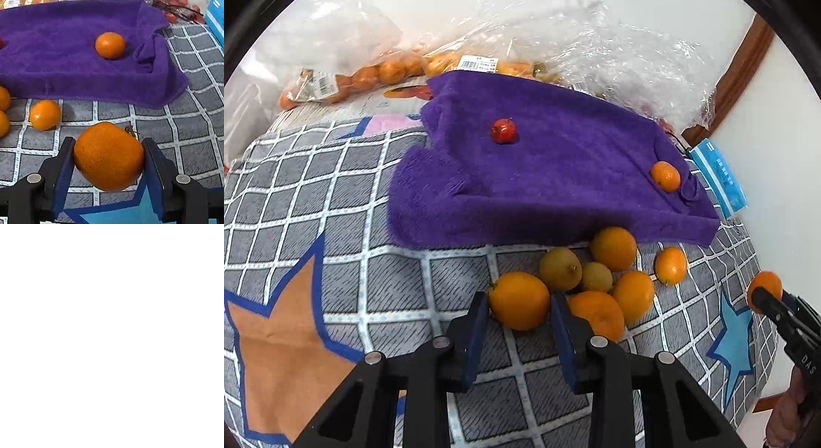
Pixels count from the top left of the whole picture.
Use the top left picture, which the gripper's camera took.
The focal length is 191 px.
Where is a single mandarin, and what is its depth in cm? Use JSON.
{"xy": [110, 45], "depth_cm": 25.3}
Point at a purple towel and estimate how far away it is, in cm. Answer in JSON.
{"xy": [58, 66], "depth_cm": 26.3}
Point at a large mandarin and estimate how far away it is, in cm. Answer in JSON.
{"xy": [109, 156], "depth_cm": 9.2}
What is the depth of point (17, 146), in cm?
18.8
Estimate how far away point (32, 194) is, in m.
0.065
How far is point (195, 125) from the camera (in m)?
0.194
